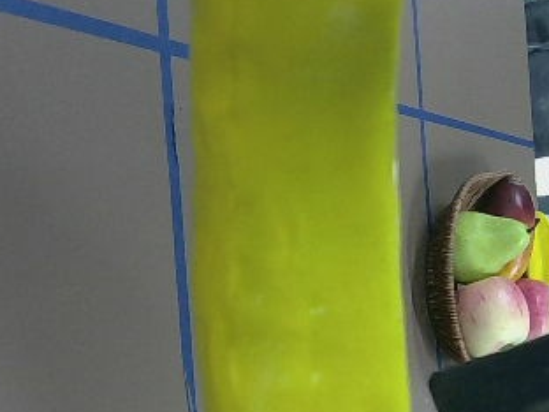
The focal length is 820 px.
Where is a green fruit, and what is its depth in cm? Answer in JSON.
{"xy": [486, 242], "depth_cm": 81.3}
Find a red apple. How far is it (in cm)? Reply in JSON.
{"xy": [495, 321], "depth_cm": 81.7}
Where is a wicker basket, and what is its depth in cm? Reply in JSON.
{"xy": [440, 250], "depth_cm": 81.8}
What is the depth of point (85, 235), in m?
0.451
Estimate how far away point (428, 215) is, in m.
0.848
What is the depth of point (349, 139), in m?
0.133
